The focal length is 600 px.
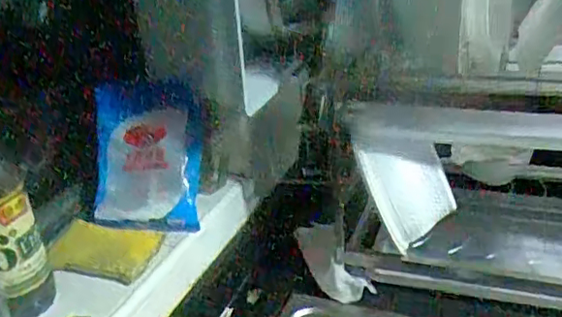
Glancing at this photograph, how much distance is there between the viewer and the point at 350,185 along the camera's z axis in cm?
70.7

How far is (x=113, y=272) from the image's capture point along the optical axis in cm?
62.9

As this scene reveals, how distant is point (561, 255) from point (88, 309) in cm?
58.8

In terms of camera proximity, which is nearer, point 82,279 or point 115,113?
point 82,279

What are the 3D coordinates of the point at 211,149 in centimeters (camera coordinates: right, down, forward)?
(-9.1, -1.1, 78.7)

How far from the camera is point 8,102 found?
2.328ft

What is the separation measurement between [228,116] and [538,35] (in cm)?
35.8

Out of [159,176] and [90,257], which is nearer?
[90,257]

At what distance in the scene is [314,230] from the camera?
0.741 meters

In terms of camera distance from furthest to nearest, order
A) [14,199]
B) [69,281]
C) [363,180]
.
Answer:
[363,180]
[69,281]
[14,199]

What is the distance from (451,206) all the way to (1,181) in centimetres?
48.4

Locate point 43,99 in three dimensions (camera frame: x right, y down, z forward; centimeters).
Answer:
(-28.1, -7.0, 71.1)

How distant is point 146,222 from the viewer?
2.327 feet

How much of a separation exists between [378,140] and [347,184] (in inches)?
2.82

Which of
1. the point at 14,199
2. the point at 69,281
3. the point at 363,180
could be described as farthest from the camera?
the point at 363,180

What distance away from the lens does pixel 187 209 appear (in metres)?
0.708

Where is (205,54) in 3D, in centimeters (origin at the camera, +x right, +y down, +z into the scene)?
(-8.4, -11.6, 67.3)

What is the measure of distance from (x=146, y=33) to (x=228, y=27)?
0.112 meters

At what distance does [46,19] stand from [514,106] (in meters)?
0.518

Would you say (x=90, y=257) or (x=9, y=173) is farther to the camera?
(x=90, y=257)

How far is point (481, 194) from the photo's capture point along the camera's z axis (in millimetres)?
824

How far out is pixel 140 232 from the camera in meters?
0.695

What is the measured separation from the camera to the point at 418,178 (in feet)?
2.259
